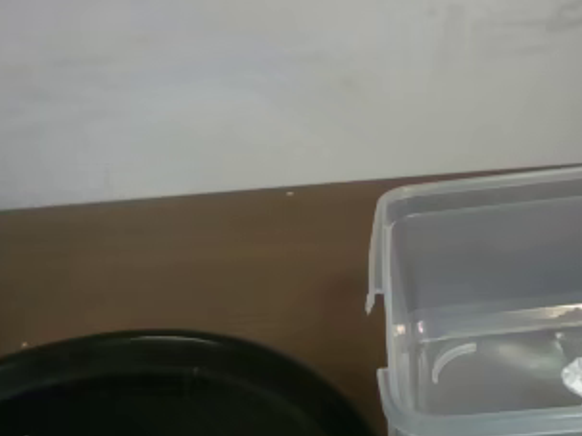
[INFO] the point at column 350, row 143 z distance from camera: 62.0 centimetres
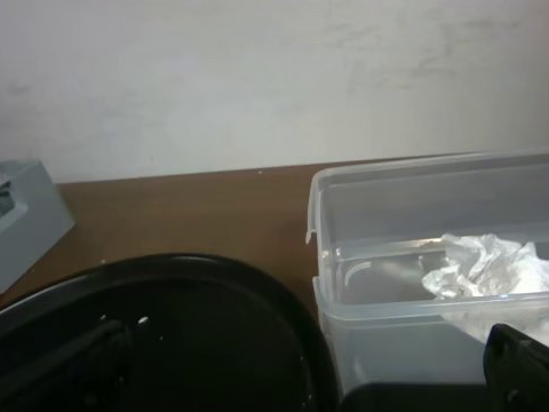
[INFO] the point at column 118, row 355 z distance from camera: 9.2 centimetres
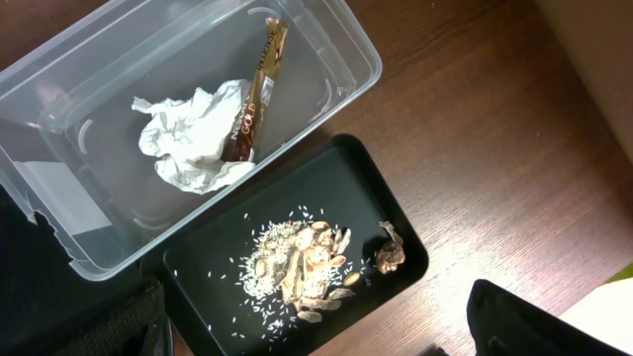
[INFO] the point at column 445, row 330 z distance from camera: 40.4 centimetres
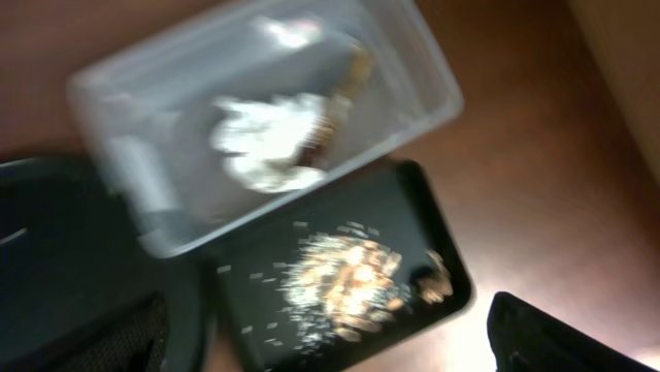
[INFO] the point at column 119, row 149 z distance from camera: 30.2 centimetres
